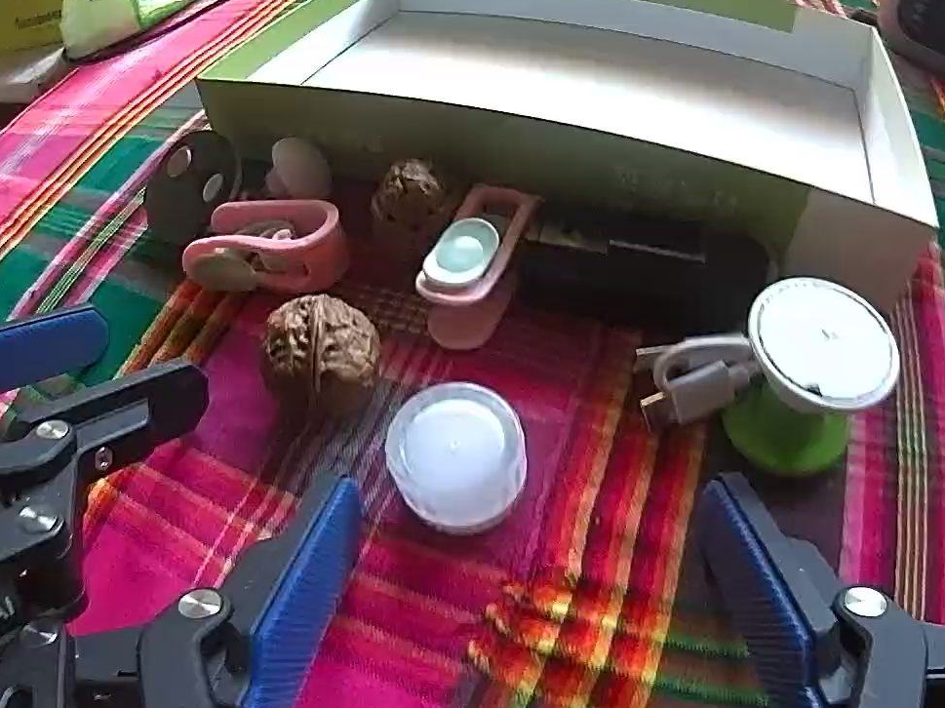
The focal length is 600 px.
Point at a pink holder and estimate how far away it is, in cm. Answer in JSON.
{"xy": [465, 323], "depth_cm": 14.7}
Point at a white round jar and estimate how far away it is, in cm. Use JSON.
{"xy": [457, 455], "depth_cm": 11.2}
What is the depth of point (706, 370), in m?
0.129
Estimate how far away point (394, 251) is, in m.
0.156
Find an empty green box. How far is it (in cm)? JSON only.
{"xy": [511, 134], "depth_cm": 15.5}
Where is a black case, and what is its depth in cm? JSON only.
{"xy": [643, 260], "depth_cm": 14.1}
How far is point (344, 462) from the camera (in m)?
0.129
